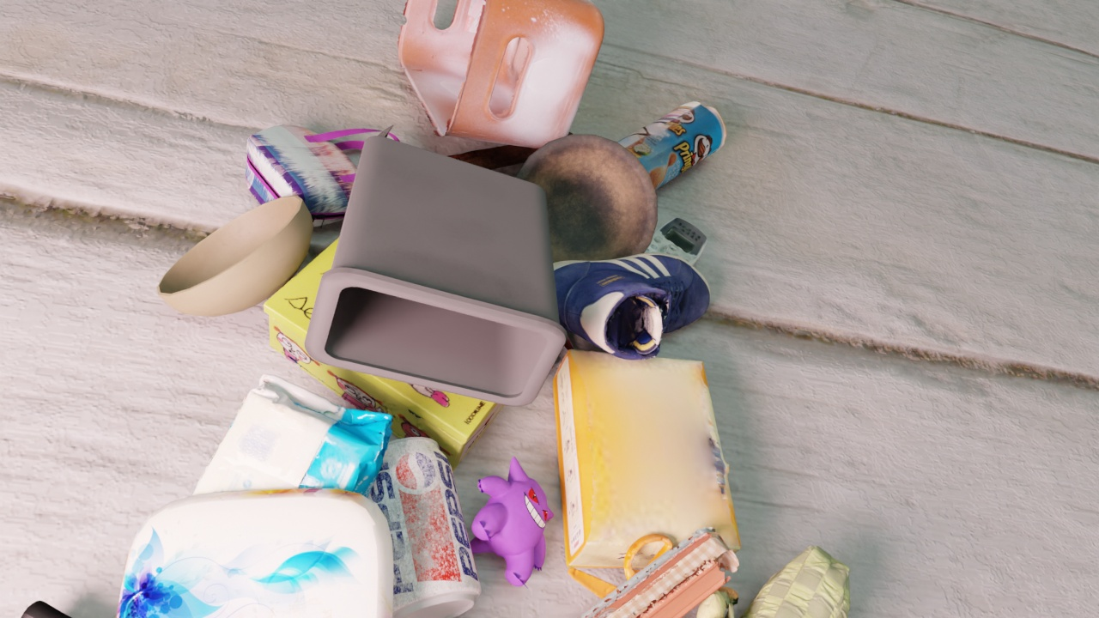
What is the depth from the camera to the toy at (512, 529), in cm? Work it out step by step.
Opposite edges: (513, 457), (514, 586)
Real span parallel to the image plane ≈ 11.1 cm
Span in the image = √((514 - 513)² + (586 - 457)²) = 129 px
Focal length ≈ 790 px
Depth = focal length · real span / span in the image = 790 · 11.1 / 129 = 68.0 cm
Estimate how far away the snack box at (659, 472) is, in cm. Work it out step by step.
Opposite edges: (603, 353), (603, 567)
Real span parallel to the image plane ≈ 20.0 cm
Span in the image = 567 - 353 = 214 px
Depth = focal length · real span / span in the image = 790 · 20.0 / 214 = 73.8 cm
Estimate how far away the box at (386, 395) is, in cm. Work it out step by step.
Opposite edges: (288, 280), (461, 461)
Real span parallel to the image plane ≈ 23.3 cm
Span in the image = √((461 - 288)² + (461 - 280)²) = 250 px
Depth = focal length · real span / span in the image = 790 · 23.3 / 250 = 73.6 cm
